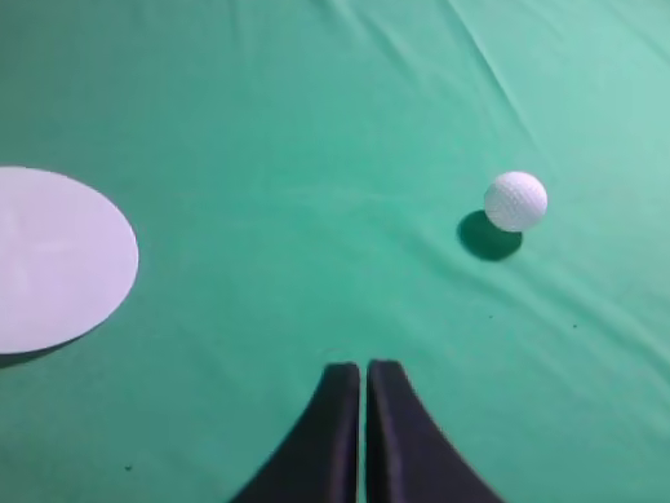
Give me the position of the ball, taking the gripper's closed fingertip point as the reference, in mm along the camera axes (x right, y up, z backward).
(98, 59, -277)
